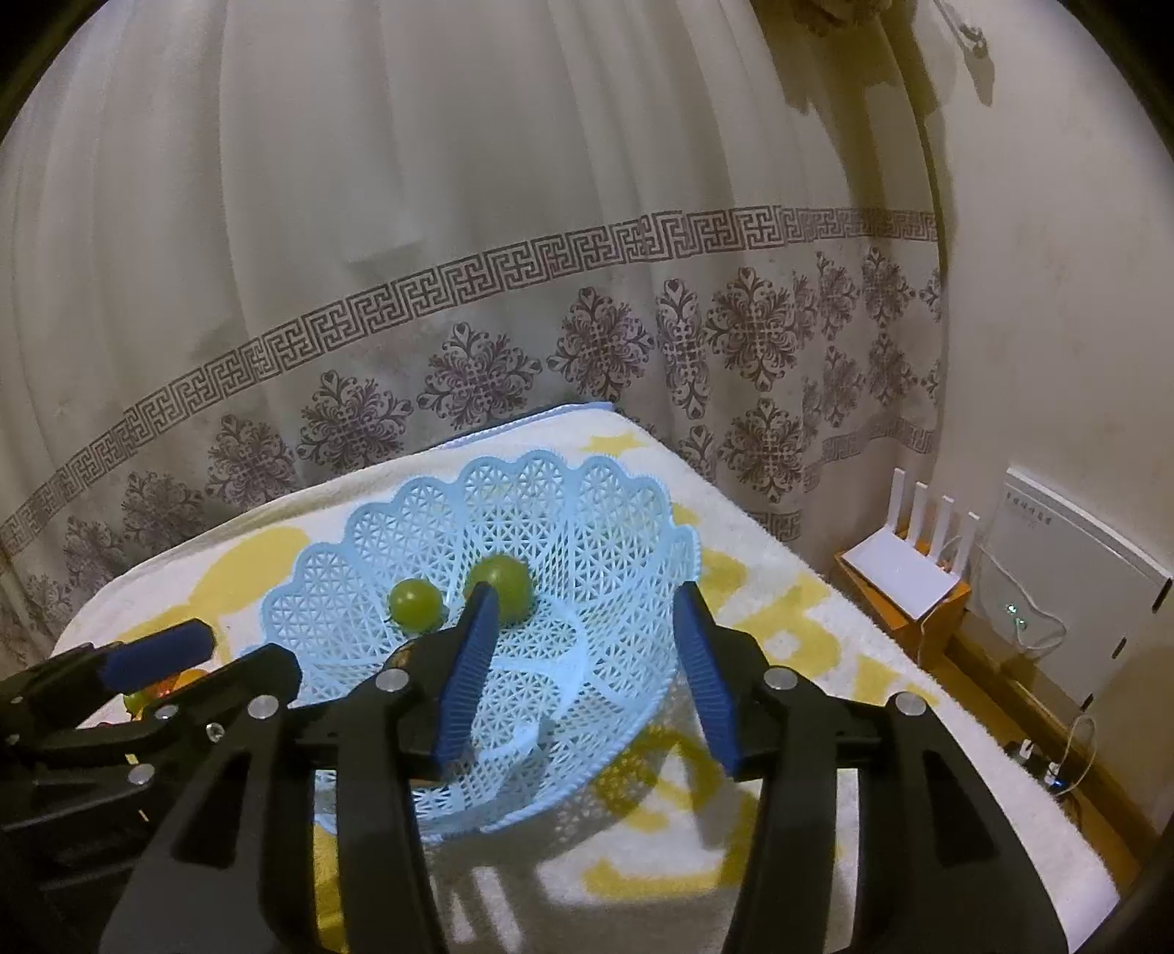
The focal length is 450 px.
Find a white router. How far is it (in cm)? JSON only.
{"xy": [910, 577], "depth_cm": 67.9}
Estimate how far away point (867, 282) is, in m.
0.61
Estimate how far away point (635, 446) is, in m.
0.36
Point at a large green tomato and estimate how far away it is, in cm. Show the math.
Position in the image: (507, 574)
Edge pixels: (474, 565), (532, 606)
Size in pixels = sqrt((532 - 474)**2 + (606 - 565)**2) = 71 px
Physical size ~ 3.5 cm
Distance = focal length * physical size / size in pixels = 450 * 3.5 / 71 = 22.2 cm
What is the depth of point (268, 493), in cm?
47.1
